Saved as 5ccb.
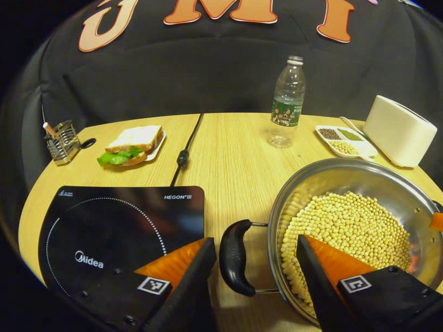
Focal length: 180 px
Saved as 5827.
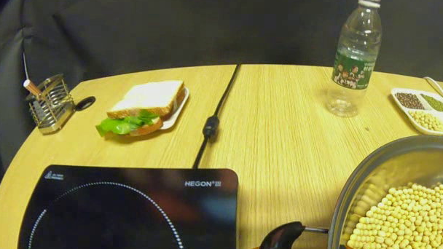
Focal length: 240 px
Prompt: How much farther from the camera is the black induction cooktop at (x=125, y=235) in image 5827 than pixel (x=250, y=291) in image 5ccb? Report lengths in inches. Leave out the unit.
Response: 2.8

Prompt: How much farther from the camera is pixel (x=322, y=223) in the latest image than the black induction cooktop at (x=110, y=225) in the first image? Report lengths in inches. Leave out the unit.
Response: 1.2

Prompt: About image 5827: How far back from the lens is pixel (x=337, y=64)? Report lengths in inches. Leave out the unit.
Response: 12.4

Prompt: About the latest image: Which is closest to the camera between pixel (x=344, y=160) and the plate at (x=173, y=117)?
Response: pixel (x=344, y=160)

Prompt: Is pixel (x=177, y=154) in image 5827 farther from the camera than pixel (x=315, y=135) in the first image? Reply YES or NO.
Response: NO.

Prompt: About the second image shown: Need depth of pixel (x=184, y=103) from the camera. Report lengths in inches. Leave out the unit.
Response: 16.2

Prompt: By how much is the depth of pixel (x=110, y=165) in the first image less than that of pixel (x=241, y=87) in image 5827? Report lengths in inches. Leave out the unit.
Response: 4.5

